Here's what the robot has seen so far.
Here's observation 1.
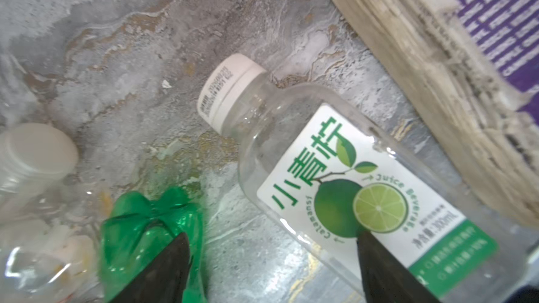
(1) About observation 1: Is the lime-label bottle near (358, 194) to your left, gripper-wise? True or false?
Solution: False
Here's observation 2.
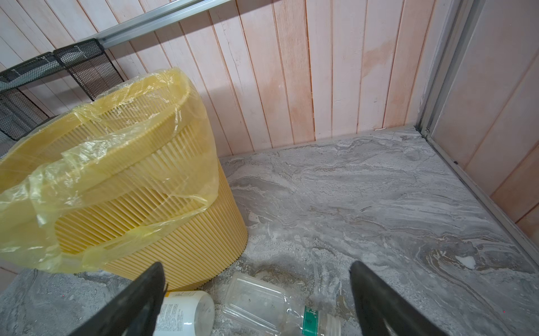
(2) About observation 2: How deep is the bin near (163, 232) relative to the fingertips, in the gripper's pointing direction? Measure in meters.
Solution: About 0.107 metres
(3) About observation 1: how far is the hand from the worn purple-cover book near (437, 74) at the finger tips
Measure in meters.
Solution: About 0.106 metres
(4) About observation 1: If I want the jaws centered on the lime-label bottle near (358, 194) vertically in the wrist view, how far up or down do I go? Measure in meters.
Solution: 0.022 metres up
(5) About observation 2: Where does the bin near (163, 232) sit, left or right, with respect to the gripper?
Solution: Left
